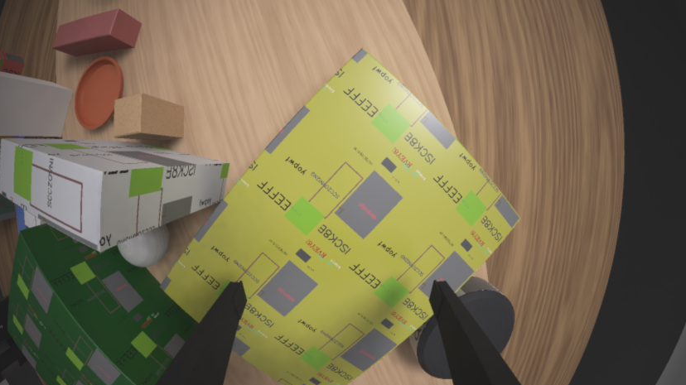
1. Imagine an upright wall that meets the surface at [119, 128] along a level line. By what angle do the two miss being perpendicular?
0 degrees.
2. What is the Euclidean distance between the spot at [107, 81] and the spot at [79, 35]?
5.4 centimeters.
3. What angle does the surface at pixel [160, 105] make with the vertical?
0 degrees.
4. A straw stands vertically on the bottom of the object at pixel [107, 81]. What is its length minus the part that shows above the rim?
0.8 centimeters.
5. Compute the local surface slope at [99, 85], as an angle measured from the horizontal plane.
0 degrees.
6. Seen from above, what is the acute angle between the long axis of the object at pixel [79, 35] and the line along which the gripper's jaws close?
9 degrees.
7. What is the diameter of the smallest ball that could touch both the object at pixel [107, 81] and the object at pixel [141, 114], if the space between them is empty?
4.2 centimeters.
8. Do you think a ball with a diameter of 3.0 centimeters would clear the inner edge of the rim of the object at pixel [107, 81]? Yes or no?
Yes.
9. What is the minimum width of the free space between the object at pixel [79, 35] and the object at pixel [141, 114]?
7.1 centimeters.
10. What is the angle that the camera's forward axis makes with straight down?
7 degrees.
